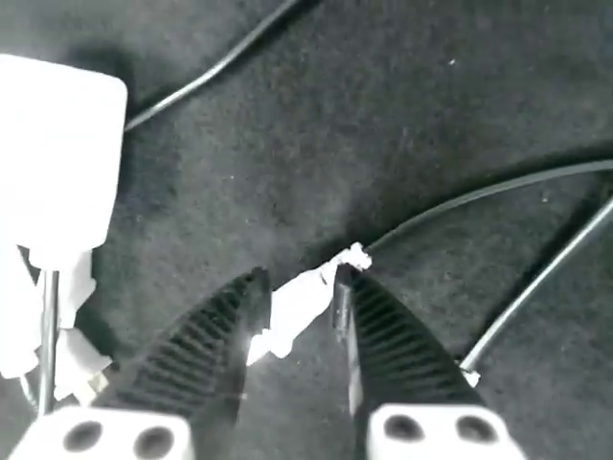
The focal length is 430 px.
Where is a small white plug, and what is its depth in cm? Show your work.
Pixel: (302, 305)
Opposite edges: (283, 285), (317, 316)
Apparent size = sqrt((317 - 283)**2 + (316 - 285)**2) = 46 px
Actual size ~ 1.4 cm
Distance from the camera = focal length * actual size / apparent size = 430 * 1.4 / 46 = 13.1 cm
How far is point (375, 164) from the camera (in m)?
0.118
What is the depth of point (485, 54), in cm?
10.1
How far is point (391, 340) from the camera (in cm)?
9.8
